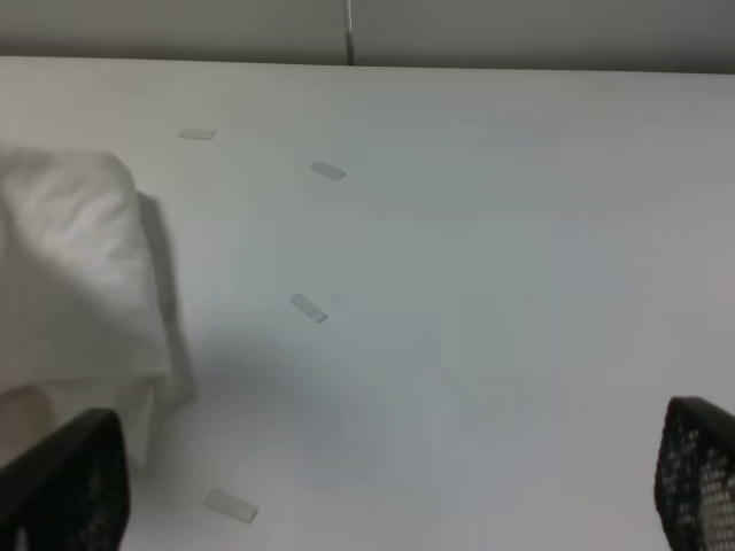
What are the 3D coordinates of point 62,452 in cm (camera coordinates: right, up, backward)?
(-4.3, -2.5, -10.0)

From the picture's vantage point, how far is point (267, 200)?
49.9 cm

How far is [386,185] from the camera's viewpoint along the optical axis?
1.668 ft

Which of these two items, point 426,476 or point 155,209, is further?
point 155,209

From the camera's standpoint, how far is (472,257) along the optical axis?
1.478 feet

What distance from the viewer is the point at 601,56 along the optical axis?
0.629m

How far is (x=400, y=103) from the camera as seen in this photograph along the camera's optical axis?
589 mm

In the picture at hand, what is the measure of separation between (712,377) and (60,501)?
36.3cm

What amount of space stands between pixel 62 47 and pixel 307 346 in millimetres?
475

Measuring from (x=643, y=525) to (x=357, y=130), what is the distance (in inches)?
14.28

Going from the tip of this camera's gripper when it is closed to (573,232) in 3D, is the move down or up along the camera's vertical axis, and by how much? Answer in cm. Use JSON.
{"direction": "up", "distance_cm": 6.3}

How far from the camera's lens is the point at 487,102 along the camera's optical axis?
586 millimetres

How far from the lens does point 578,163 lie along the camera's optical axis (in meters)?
0.521

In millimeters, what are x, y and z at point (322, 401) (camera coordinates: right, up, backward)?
(-23, -65, -371)

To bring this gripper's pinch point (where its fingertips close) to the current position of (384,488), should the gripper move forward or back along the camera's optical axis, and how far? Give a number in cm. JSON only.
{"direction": "forward", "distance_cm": 21.5}

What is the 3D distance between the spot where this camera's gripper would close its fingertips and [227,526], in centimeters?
23.0

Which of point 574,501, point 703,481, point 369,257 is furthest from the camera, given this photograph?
point 369,257

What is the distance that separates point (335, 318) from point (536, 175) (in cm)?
20.2

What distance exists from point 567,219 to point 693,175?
0.359 ft

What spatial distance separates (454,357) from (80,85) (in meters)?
0.448

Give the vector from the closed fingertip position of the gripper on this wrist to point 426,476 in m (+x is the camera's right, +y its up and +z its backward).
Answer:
(0.025, -0.065, -0.219)

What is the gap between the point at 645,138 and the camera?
542 mm

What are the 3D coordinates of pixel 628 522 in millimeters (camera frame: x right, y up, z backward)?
(121, -111, -320)

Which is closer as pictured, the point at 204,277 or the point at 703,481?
the point at 703,481

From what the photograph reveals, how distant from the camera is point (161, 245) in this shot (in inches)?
18.36

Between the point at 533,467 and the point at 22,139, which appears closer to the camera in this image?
the point at 533,467

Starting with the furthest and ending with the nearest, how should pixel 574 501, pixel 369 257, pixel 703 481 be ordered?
pixel 369 257 > pixel 574 501 > pixel 703 481
